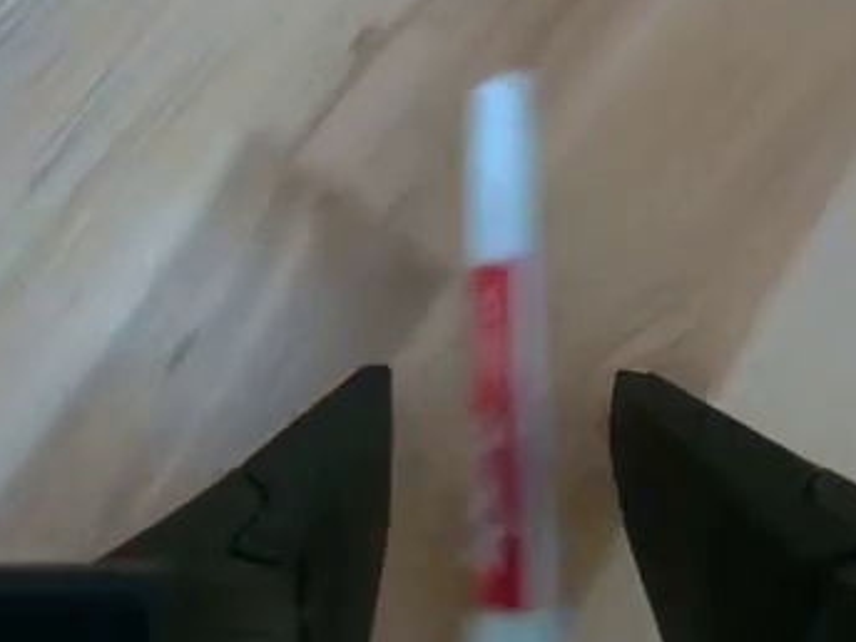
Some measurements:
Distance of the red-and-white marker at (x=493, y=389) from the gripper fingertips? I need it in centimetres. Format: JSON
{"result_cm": 1.3}

